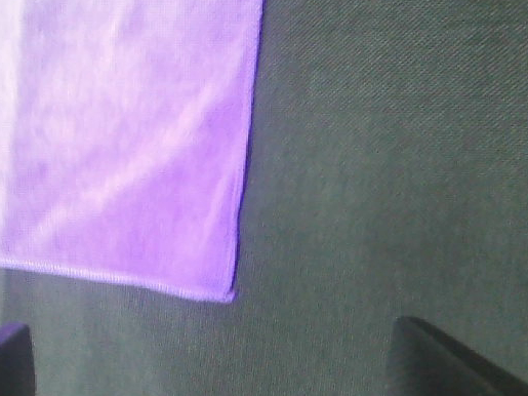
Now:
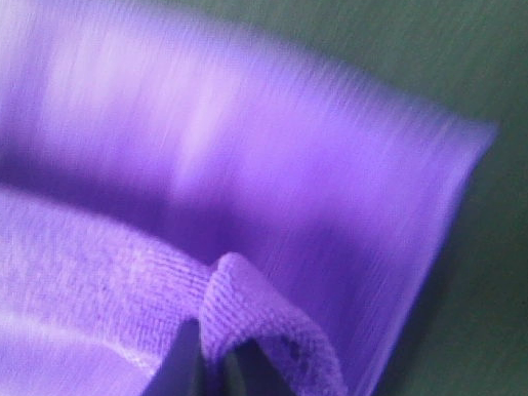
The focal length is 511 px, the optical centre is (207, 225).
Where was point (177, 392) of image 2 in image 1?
on the gripper
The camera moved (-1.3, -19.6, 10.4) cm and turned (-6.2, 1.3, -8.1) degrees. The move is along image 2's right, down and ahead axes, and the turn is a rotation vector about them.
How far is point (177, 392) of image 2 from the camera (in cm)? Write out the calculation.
Match in image 1: it moves with the camera, so can't triangulate
Depth: about 8.5 cm
